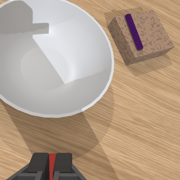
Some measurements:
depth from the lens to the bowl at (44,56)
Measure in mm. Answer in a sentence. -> Looking through the camera, the bowl at (44,56) is about 264 mm away.
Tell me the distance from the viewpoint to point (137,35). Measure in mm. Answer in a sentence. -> In camera coordinates, point (137,35) has a depth of 289 mm.
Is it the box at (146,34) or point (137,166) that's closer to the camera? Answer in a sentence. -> Weighing the box at (146,34) against point (137,166) for camera distance, the nearer is point (137,166).
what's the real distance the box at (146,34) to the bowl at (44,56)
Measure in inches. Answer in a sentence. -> The vector from the box at (146,34) to the bowl at (44,56) has a length of 6.0 in.
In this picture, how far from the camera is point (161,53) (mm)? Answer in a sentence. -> The estimated depth of point (161,53) from the camera is 322 mm.
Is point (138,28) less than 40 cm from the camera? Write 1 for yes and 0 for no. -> 1
